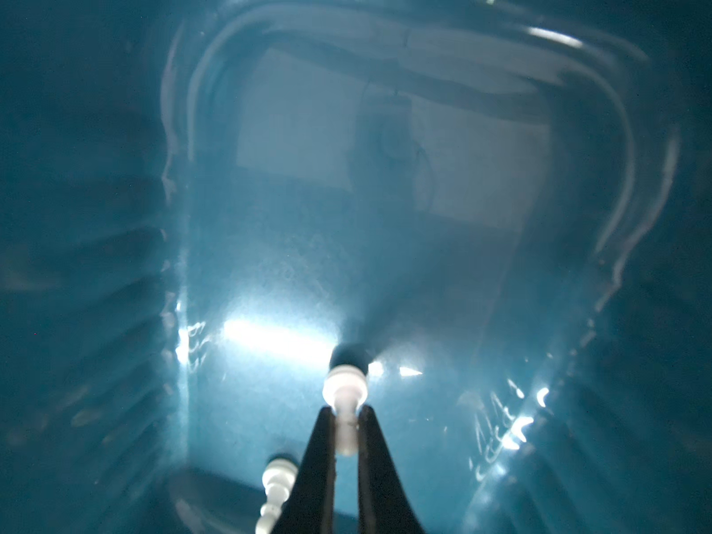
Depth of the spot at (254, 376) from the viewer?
about 4.6 in

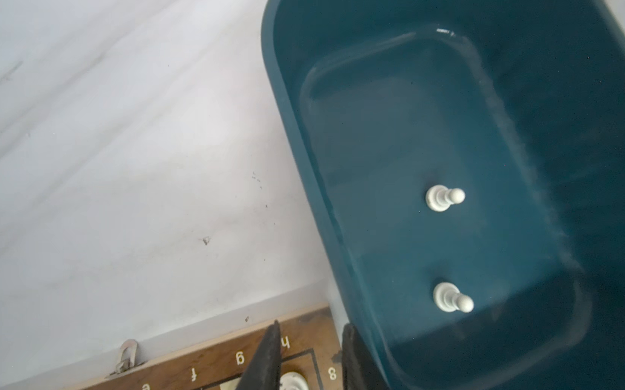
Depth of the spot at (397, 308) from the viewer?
about 6.1 in

